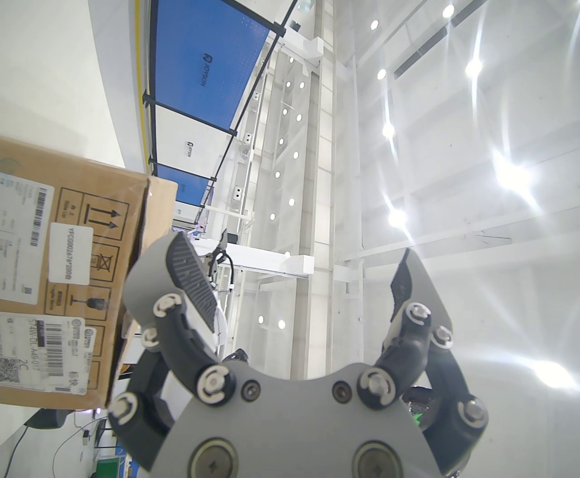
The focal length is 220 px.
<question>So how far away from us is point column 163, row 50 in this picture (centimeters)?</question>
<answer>198.9 cm</answer>
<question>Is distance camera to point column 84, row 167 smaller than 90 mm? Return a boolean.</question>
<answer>false</answer>
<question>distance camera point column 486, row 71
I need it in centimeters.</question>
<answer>338.6 cm</answer>
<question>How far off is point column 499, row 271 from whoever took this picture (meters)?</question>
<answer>3.273 m</answer>
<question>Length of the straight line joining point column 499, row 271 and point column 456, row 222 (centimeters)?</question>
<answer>104.9 cm</answer>
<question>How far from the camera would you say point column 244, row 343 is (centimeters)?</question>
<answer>656.0 cm</answer>
